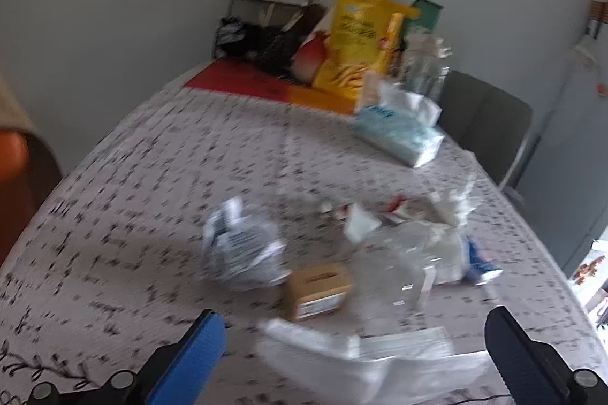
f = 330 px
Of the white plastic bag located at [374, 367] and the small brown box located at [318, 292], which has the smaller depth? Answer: The white plastic bag
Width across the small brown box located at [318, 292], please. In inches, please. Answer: Approximately 1.5 in
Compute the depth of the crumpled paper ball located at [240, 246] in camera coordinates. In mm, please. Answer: Approximately 219 mm
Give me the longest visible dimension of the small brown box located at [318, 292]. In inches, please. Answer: Approximately 2.1 in
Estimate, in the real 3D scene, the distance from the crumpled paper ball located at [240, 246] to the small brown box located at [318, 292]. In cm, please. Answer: Approximately 6.3 cm
